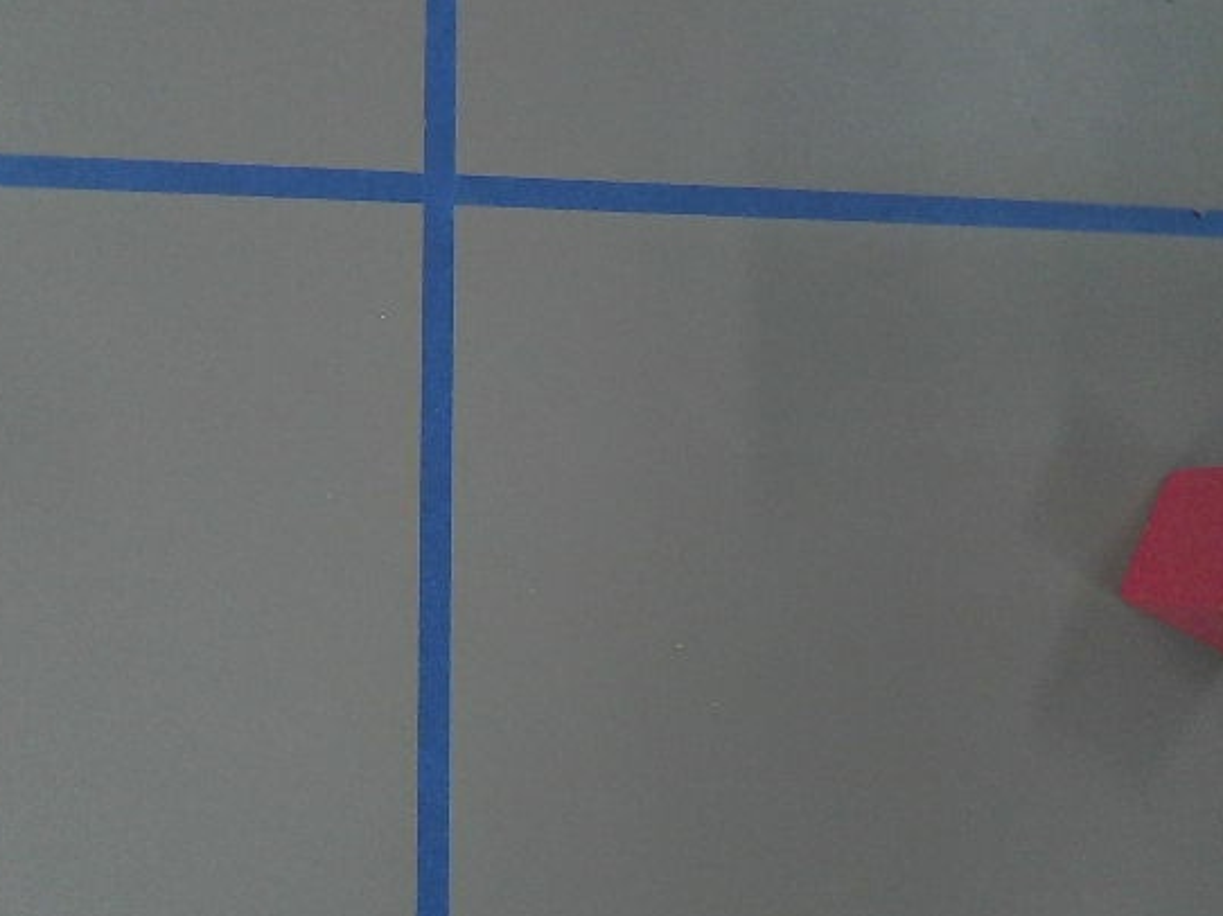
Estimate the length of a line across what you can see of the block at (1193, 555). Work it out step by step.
Real span ~ 5.7 cm
Opposite edges: (1193, 470), (1193, 637)
Span in the image = 637 - 470 = 167 px
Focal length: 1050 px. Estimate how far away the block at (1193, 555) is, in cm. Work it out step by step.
Depth = focal length * real span / span in the image = 1050 * 5.7 / 167 = 35.8 cm
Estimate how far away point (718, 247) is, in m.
0.353
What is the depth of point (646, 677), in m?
0.346
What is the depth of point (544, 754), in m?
0.341
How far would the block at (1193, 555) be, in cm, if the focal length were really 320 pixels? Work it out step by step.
Depth = focal length * real span / span in the image = 320 * 5.7 / 167 = 10.9 cm
